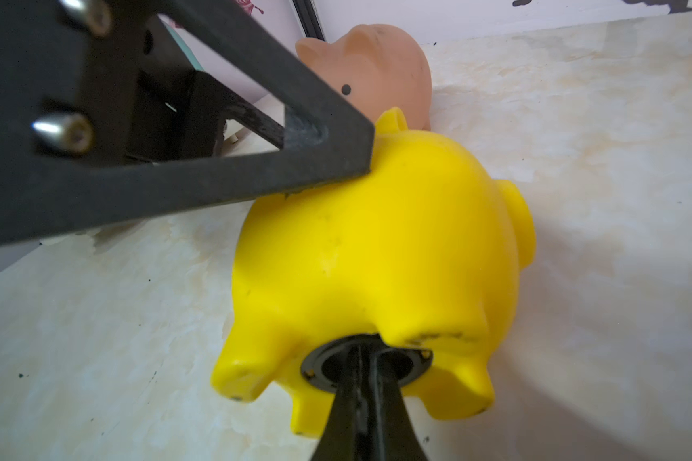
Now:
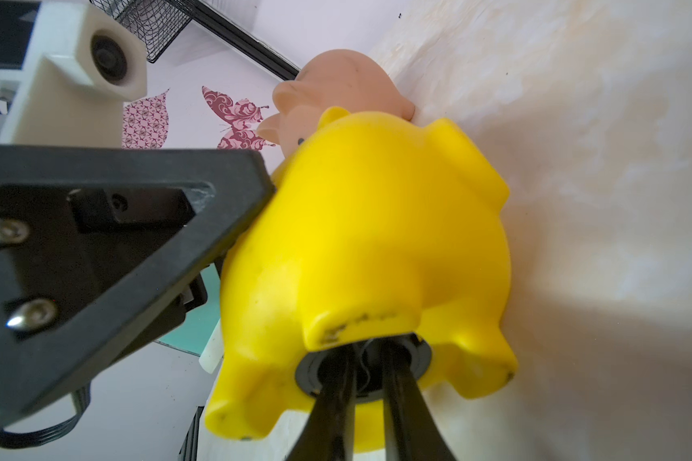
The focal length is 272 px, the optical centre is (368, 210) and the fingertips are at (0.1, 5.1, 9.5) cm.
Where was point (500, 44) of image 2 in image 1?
[523, 134]
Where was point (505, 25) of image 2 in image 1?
[531, 124]
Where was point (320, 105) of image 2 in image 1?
[385, 73]
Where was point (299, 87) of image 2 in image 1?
[380, 43]
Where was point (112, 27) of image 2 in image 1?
out of view
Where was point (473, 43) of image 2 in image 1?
[500, 117]
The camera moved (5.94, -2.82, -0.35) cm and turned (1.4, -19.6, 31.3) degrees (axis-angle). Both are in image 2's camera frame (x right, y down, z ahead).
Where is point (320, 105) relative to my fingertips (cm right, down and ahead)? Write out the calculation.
In image 1: (385, 73)
Lens distortion: small
Without the rotation = (385, 73) rotated by (-1.4, 19.6, -31.3) degrees = (402, 63)
Disparity in x = 402 - 320 = 82 px
Pixels from centre = 402 - 368 = 34 px
Depth = (focal length * move right - pixels from centre * move ahead) / disparity = (272 * 5.94 - 34 * (-0.35)) / 82 = (1615.68 - (-11.9)) / 82 = 1627.58 / 82 = 19.8 cm
Right of the camera ~ -3.5 cm
Down from the camera ~ -7.2 cm
From the fingertips = (right, down, depth) - fingertips = (-3.5, -7.2, 19.8) - (0.1, 5.1, 9.5) = (-3.6, -12.3, 10.3) cm
Would the fingertips close on that exact spot? no
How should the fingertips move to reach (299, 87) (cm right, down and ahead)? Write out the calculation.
In image 1: (380, 43)
Lens distortion: small, but non-square pixels can throw off triangulation
Depth by eye ~ 20.0 cm
Right of the camera ~ -5.1 cm
Down from the camera ~ -8.4 cm
From the fingertips = (right, down, depth) - fingertips = (-5.1, -8.4, 20.0) - (0.1, 5.1, 9.5) = (-5.2, -13.5, 10.5) cm
Would the fingertips close on that exact spot? no
